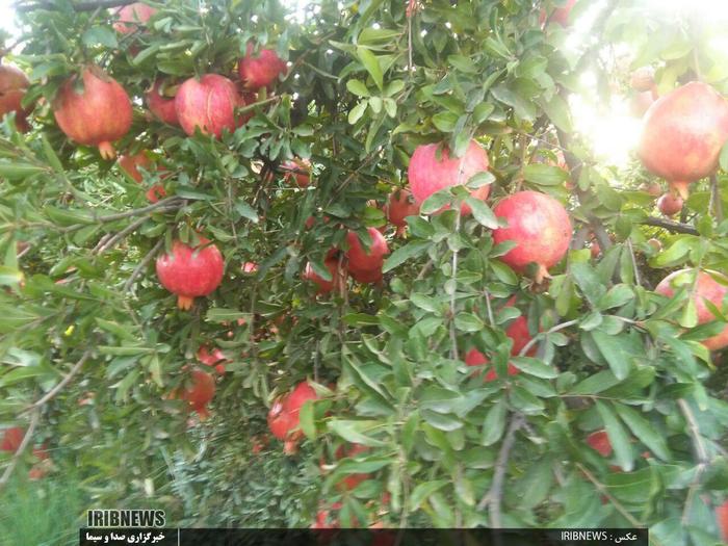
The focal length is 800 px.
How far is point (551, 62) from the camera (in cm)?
79.4
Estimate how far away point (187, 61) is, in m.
1.023
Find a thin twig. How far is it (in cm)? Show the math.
Location: (59, 384)
Edges: (21, 413), (91, 353)
Apparent size = sqrt((91 - 21)**2 + (413 - 353)**2) = 92 px
Actual size ~ 9.5 cm
Depth = focal length * actual size / apparent size = 800 * 9.5 / 92 = 82.6 cm
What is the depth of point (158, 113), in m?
1.093
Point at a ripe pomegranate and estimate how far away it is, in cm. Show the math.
Location: (534, 231)
Edges: (519, 191), (548, 276)
Apparent size = sqrt((548 - 519)**2 + (276 - 191)**2) = 90 px
Actual size ~ 9.1 cm
Depth = focal length * actual size / apparent size = 800 * 9.1 / 90 = 80.9 cm
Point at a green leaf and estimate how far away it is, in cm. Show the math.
Location: (617, 437)
Edges: (600, 400), (631, 470)
Apparent size = sqrt((631 - 600)**2 + (470 - 400)**2) = 77 px
Actual size ~ 6.4 cm
Depth = focal length * actual size / apparent size = 800 * 6.4 / 77 = 66.5 cm
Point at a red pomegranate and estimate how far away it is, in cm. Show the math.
Location: (94, 110)
Edges: (74, 75), (115, 155)
Apparent size = sqrt((115 - 74)**2 + (155 - 75)**2) = 90 px
Actual size ~ 11.2 cm
Depth = focal length * actual size / apparent size = 800 * 11.2 / 90 = 99.6 cm
